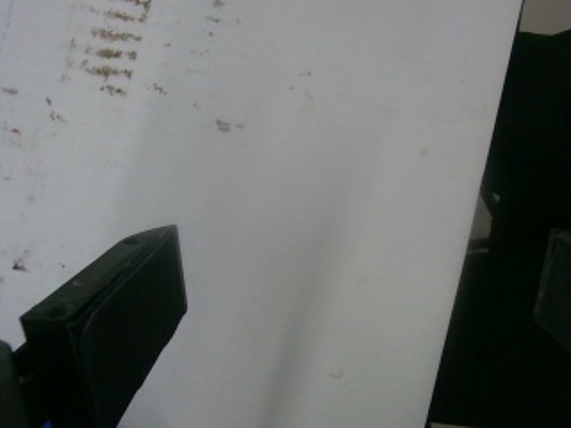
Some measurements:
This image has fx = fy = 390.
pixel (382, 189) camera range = 23.2 centimetres
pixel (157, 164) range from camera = 23.6 centimetres
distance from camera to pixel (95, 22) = 23.9 centimetres
